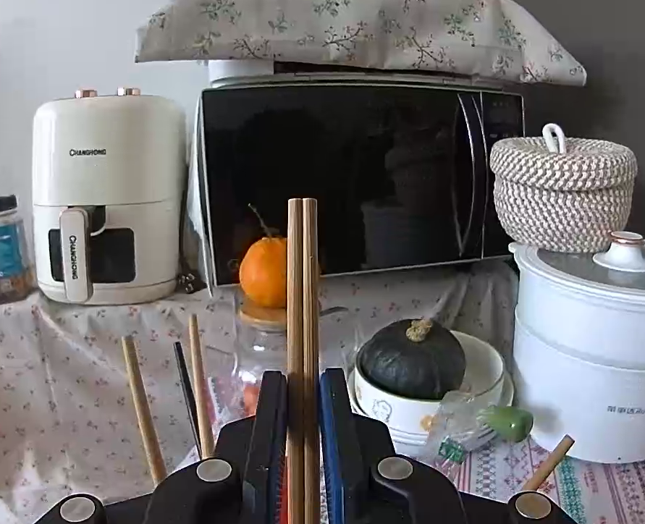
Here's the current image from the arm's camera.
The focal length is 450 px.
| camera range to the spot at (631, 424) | 30 cm |
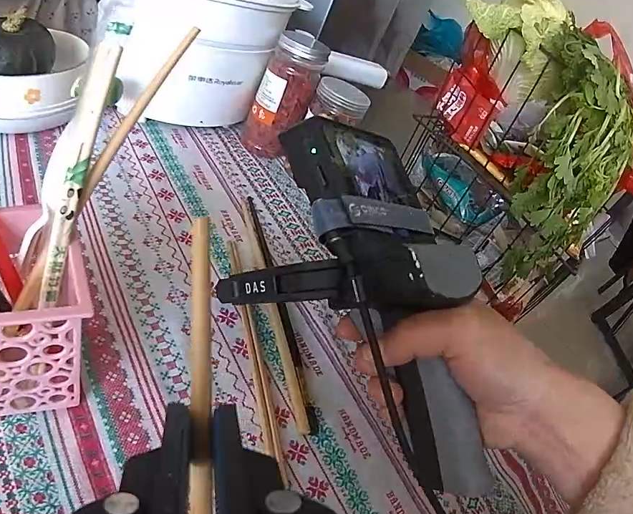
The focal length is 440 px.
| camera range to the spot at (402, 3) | 97 cm |
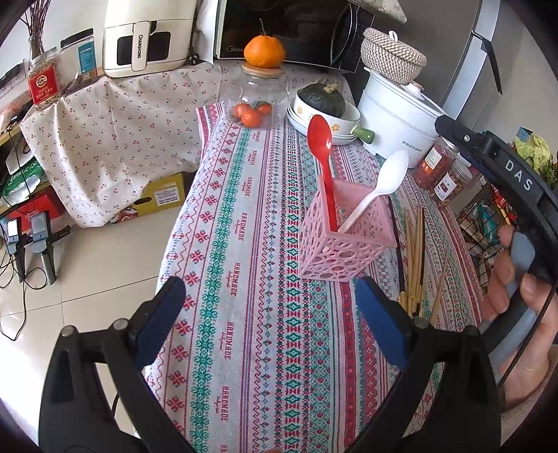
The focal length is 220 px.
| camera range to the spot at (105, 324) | 39 cm |
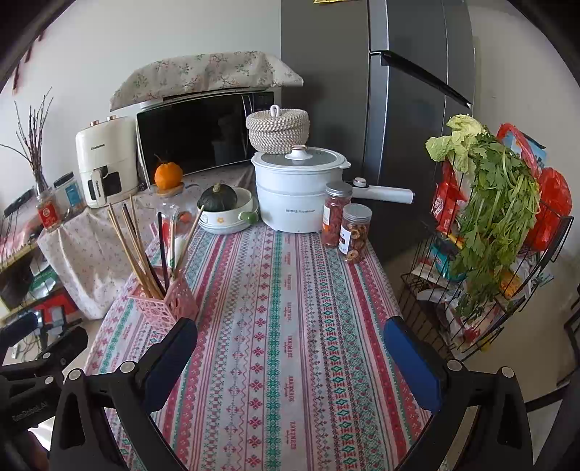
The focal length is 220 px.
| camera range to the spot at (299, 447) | 20 cm |
